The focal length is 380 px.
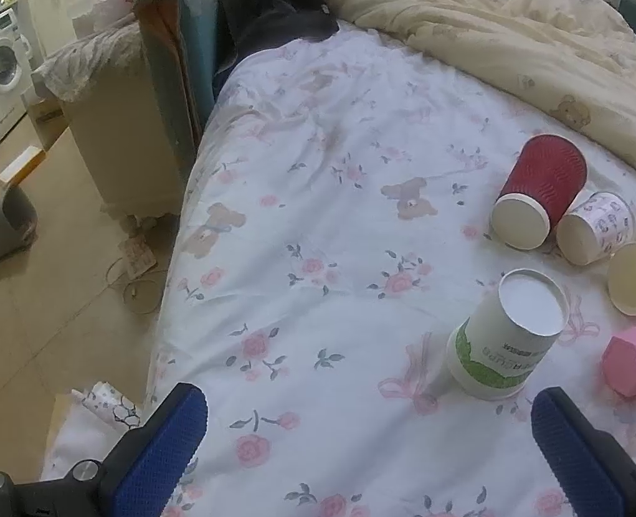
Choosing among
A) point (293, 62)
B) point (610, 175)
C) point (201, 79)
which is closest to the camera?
point (610, 175)

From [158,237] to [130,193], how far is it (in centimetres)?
17.1

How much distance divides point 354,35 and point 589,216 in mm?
670

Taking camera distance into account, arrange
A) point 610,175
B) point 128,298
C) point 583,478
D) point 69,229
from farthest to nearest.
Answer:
point 69,229
point 128,298
point 610,175
point 583,478

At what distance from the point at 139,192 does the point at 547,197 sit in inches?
35.63

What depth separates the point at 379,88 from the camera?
0.533 metres

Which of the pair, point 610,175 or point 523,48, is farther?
point 523,48

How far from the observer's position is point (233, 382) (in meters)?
0.245

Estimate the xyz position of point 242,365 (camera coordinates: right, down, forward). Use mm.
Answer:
(-53, 73, 256)

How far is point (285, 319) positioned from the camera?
28.9 cm

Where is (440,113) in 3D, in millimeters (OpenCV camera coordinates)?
(168, -209, 500)

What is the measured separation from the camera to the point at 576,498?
2.46 inches

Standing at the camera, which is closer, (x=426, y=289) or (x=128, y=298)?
(x=426, y=289)

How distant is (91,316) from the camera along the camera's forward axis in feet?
2.938

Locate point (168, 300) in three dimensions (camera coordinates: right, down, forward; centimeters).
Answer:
(-12.6, 3.3, 30.3)

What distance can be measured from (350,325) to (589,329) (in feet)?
0.699

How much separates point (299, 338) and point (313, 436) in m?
0.078

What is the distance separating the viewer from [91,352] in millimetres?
831

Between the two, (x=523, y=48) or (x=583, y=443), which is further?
(x=523, y=48)

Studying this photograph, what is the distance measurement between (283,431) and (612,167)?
0.531 meters

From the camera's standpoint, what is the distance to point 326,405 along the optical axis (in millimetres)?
238

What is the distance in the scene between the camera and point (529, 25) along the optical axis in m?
0.645

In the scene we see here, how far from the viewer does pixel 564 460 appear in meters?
0.072
